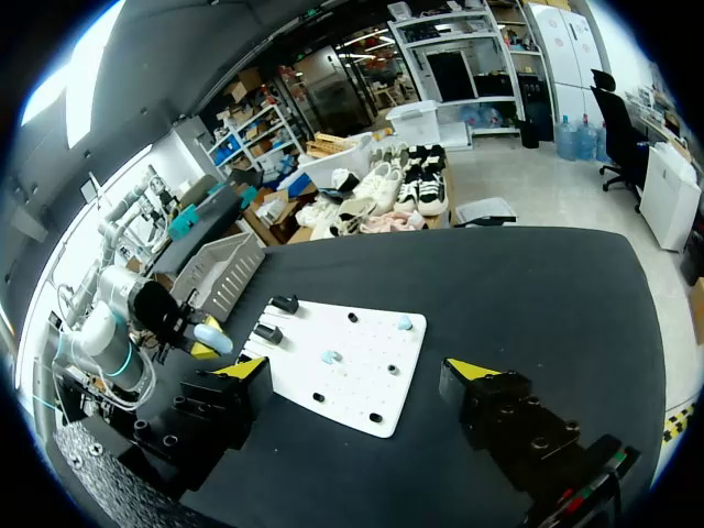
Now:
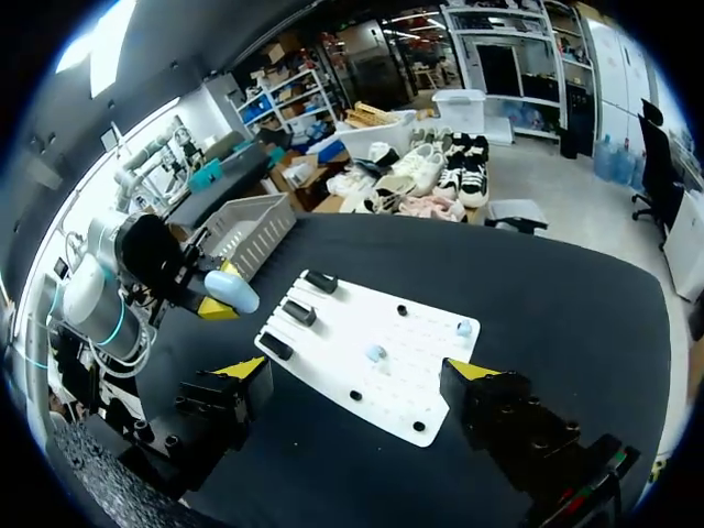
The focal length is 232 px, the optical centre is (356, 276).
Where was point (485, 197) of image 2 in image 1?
[444, 203]
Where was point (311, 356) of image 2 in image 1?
[279, 369]
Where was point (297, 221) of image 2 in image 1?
[266, 255]
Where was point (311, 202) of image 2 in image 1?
[286, 236]
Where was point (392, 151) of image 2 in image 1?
[351, 175]
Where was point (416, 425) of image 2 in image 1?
[372, 416]
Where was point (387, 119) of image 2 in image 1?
[345, 145]
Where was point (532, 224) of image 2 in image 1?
[501, 220]
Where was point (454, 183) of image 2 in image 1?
[413, 195]
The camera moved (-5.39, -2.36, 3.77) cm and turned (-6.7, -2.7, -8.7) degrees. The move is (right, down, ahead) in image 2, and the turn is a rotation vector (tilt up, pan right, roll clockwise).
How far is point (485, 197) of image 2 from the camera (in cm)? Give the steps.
In image 1: (444, 203)
Lens distortion: too large to triangulate
Depth by eye: about 70.5 cm
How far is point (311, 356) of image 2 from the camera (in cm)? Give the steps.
In image 1: (279, 369)
Lens distortion: too large to triangulate
Depth by eye: about 29.5 cm
